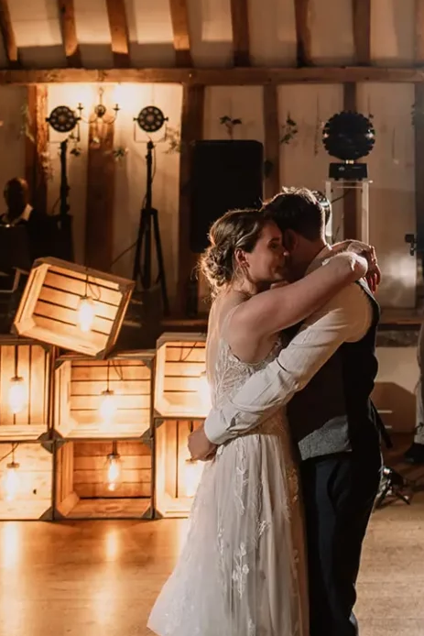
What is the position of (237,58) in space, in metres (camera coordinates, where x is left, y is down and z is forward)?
(-0.21, -2.13, 7.29)

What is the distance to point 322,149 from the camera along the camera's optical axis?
7337mm

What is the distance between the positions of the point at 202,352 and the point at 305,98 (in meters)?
3.12

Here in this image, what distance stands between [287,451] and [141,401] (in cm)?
288

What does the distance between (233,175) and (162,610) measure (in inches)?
189

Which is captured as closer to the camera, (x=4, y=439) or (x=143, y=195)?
(x=4, y=439)

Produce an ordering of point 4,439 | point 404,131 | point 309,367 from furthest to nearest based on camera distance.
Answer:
point 404,131
point 4,439
point 309,367

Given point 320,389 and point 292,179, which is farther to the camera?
point 292,179

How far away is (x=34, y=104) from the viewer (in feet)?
24.2

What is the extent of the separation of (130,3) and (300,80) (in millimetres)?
1499

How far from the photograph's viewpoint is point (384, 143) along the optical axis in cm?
731

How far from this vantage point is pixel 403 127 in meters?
7.28

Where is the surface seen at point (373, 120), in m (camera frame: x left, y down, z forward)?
(-1.32, -1.61, 7.27)

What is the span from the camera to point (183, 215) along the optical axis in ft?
24.5

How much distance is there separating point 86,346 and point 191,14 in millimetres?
3416

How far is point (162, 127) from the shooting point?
24.3ft

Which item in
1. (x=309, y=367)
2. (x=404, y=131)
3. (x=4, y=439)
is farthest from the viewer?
(x=404, y=131)

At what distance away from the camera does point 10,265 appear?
651 cm

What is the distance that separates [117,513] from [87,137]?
11.4 feet

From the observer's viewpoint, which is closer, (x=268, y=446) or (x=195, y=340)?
(x=268, y=446)

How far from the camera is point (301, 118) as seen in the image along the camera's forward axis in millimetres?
7352

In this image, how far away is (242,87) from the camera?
7352 millimetres

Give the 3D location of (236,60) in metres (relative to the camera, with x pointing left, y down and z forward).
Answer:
(-0.20, -2.11, 7.31)
